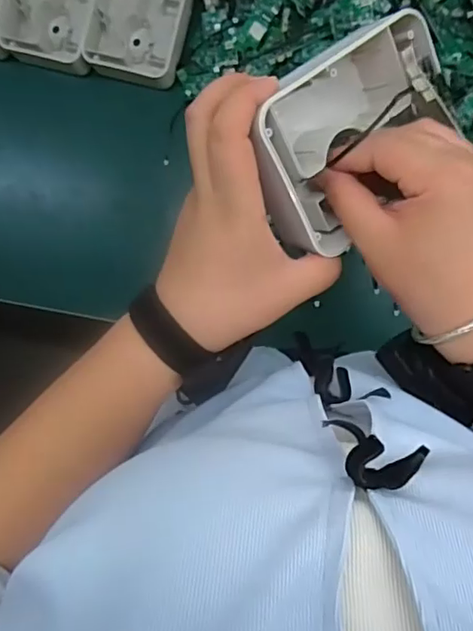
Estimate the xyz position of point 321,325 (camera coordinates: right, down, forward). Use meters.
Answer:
(0.093, 0.011, 0.605)

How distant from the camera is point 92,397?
330 mm

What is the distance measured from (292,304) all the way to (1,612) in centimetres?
21.0

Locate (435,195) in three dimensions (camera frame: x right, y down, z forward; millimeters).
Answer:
(99, -59, 273)

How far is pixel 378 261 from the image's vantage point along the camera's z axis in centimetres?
30.5

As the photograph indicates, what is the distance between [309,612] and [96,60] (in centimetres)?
57.5

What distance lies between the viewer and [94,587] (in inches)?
7.44

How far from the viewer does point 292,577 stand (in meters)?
0.19

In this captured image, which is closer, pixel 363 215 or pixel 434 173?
pixel 434 173

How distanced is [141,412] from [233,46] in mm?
414

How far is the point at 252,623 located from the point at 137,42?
23.56 inches

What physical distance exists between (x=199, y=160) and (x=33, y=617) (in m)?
0.22

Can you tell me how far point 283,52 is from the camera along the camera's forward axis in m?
0.54

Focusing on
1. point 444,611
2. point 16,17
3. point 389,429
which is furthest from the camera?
point 16,17

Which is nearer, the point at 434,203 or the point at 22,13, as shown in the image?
the point at 434,203

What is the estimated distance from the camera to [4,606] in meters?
0.19

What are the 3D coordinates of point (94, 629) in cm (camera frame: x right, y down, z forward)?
(-4.5, 10.0, 17.6)

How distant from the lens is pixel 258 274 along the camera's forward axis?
303 mm

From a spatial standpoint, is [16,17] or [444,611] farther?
[16,17]

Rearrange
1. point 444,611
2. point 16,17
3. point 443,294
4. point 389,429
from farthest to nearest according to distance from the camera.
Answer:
point 16,17 > point 443,294 > point 389,429 > point 444,611

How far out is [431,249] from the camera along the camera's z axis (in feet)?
0.93

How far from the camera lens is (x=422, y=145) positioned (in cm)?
28.1

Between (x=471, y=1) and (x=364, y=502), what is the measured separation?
53.2cm
